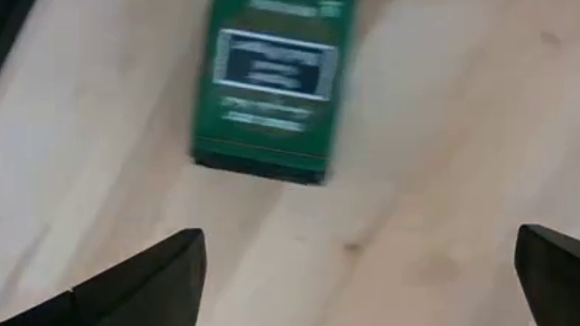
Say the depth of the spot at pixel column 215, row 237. 224 mm
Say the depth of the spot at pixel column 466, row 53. 207 mm
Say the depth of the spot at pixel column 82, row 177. 230 mm
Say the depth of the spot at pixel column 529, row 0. 202 mm
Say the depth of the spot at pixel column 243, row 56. 188 mm
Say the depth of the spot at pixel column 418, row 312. 215 mm
